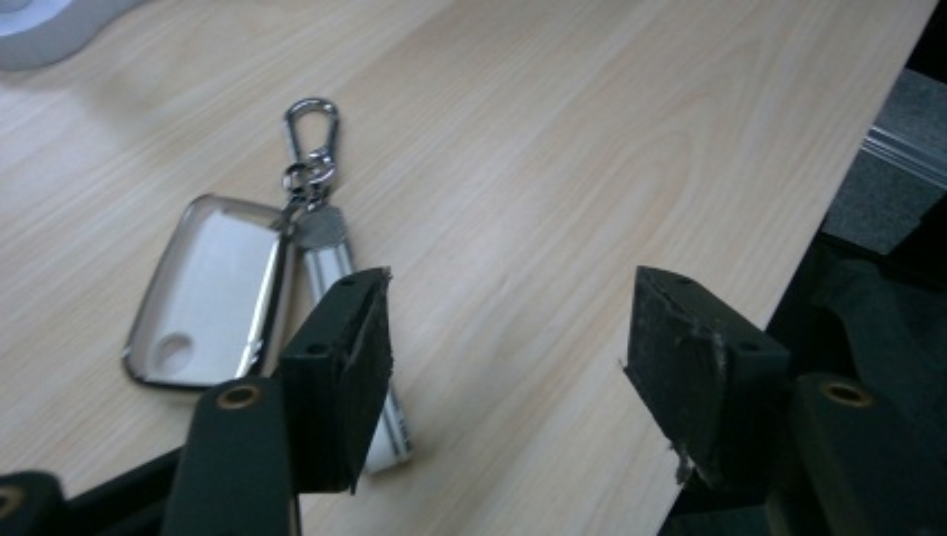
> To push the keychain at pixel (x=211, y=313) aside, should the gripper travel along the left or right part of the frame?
Left.
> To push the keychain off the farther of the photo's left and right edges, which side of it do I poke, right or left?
Left.
